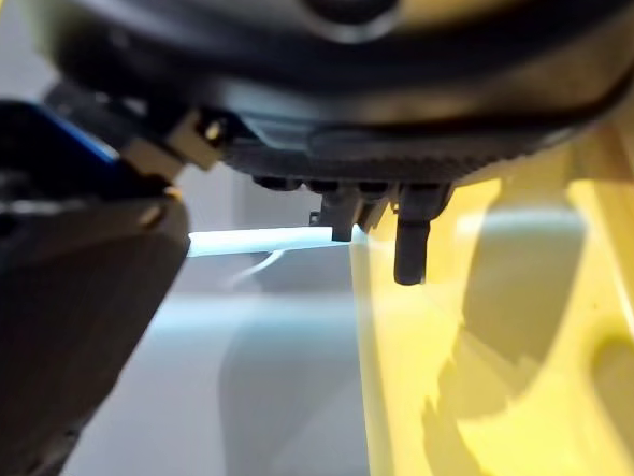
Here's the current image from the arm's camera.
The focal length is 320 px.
direct distance the spot at pixel (523, 412)–the spot at pixel (573, 171) (inches): 3.3
closest to lens, the spot at pixel (375, 178) or the spot at pixel (523, 412): spot at pixel (375, 178)
d(the spot at pixel (504, 419), the spot at pixel (613, 424)) (inches): 1.5
